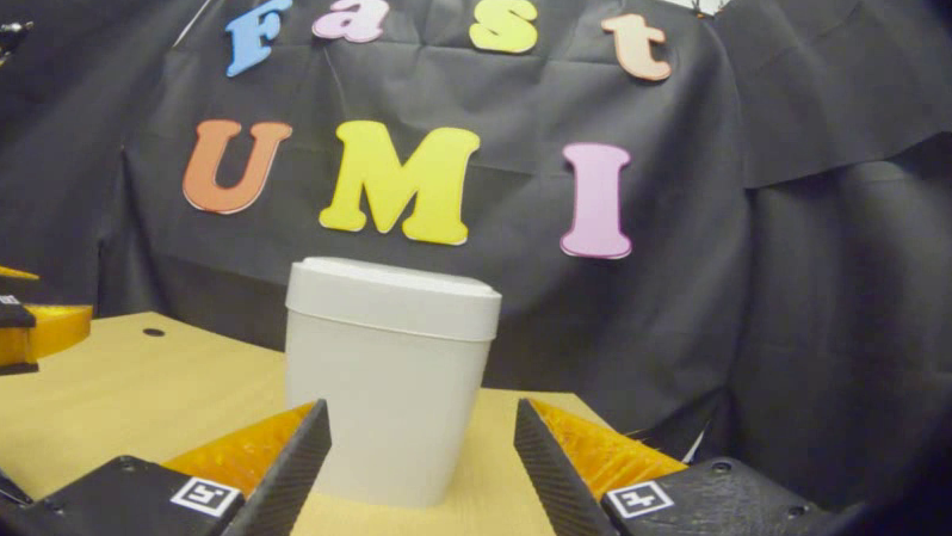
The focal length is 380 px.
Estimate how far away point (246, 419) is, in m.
0.470
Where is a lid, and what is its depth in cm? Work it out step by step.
Position in the image: (354, 291)
Edge pixels: (288, 282), (497, 314)
Size in the image = √((497 - 288)² + (314 - 282)²) = 211 px
Real size ≈ 18.5 cm
Depth = focal length × real size / size in the image = 380 × 18.5 / 211 = 33.3 cm
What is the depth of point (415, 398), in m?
0.313
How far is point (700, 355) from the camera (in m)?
0.707
